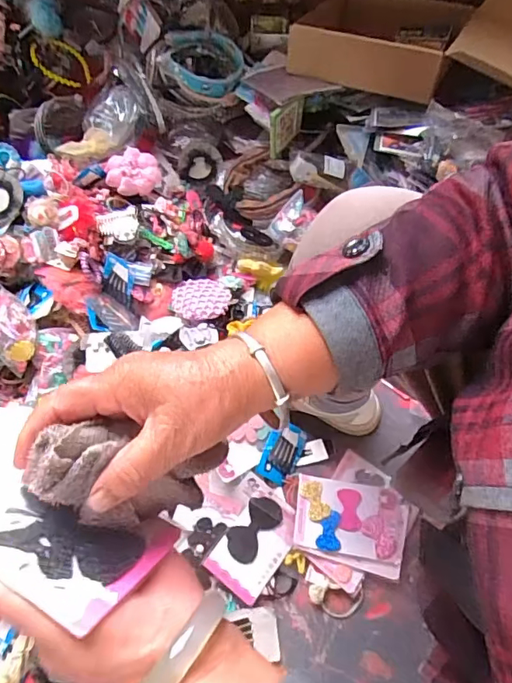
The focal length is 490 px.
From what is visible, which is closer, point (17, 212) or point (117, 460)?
point (117, 460)

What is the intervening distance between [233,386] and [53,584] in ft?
0.43

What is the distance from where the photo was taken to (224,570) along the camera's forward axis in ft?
2.26

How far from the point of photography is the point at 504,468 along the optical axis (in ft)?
0.79

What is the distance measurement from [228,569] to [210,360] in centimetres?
51.6

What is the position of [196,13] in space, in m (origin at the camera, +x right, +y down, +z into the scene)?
(-0.127, -0.702, 1.008)

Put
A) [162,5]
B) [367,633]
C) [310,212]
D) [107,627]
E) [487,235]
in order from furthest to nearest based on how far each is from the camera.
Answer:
[162,5], [310,212], [367,633], [487,235], [107,627]

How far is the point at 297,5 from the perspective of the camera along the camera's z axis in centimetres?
115.7

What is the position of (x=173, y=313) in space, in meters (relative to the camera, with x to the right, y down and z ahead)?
(-0.142, -0.049, 0.830)

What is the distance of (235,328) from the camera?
2.612 feet

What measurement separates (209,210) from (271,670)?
0.81 meters

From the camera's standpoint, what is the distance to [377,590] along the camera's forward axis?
0.71m

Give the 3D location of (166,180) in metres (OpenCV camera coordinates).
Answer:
(-0.182, -0.326, 0.968)

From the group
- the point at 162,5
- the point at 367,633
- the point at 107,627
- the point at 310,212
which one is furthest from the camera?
the point at 162,5

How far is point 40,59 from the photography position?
1033 mm

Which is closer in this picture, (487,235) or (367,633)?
(487,235)

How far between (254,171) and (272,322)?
71.0cm

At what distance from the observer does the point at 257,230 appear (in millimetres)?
913

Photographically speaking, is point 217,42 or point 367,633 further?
point 217,42

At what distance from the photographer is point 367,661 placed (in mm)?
680

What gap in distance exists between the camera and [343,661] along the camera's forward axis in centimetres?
68.0

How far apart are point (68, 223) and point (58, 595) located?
69.5 cm

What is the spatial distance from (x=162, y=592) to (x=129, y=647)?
0.102ft
